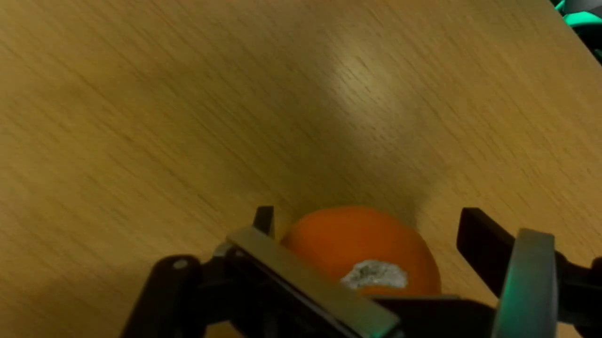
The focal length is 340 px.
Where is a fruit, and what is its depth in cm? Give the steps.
Pixel: (357, 244)
Edges: (299, 220), (441, 282)
Apparent size = √((441 − 299)² + (282 − 220)²) = 155 px
True size ≈ 6.2 cm
Depth = focal length × true size / apparent size = 340 × 6.2 / 155 = 13.6 cm
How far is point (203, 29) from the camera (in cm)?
16.2
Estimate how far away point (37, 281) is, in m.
0.163
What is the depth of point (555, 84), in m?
0.192
